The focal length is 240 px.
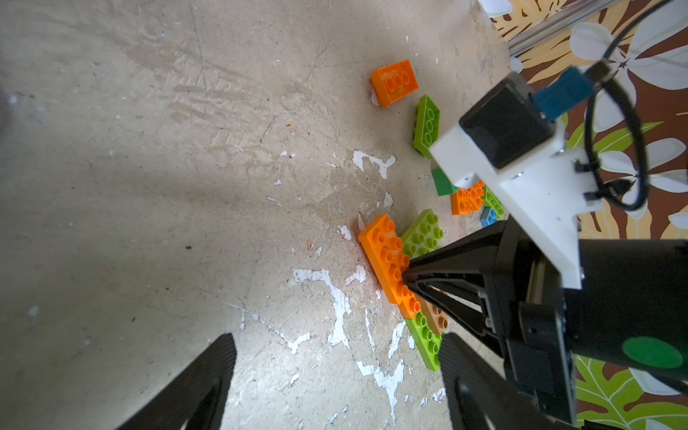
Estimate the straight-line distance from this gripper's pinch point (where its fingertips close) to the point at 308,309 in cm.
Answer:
7.3

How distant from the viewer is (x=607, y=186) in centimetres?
10.6

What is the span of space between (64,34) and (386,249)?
0.20m

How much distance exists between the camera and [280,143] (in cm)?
16.4

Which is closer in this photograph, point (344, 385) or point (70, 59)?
point (70, 59)

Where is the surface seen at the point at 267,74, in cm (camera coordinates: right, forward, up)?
(-5.0, 16.5, 8.7)

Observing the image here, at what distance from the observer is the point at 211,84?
0.461 feet

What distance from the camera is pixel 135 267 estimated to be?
0.360 ft

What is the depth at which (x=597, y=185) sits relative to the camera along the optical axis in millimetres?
107

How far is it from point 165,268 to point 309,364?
0.338ft

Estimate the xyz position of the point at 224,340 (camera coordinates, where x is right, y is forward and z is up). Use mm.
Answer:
(-42, 87, -44)

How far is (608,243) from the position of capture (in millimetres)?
119

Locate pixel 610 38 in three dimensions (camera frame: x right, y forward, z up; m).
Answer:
(0.608, 0.542, 0.364)

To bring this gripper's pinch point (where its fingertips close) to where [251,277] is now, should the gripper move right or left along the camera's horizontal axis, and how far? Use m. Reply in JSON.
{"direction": "left", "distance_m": 0.053}

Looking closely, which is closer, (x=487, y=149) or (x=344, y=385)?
(x=487, y=149)

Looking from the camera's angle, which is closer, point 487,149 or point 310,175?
point 487,149

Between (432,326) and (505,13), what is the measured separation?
0.74 meters

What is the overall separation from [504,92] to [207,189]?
151mm

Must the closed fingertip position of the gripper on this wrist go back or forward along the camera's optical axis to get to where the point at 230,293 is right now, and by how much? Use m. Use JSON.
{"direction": "forward", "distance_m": 0.039}

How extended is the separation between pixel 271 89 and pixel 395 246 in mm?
142

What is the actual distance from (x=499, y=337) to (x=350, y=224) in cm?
11.8

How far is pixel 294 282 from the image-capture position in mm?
159

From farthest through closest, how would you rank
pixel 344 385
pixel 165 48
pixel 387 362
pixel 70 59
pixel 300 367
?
pixel 387 362
pixel 344 385
pixel 300 367
pixel 165 48
pixel 70 59

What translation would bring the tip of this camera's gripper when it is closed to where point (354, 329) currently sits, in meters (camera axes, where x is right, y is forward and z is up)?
(0.010, 0.093, -0.036)

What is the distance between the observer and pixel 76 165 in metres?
0.10

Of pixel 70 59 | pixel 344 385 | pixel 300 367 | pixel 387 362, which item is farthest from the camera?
pixel 387 362

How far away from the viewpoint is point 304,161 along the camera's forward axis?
176mm
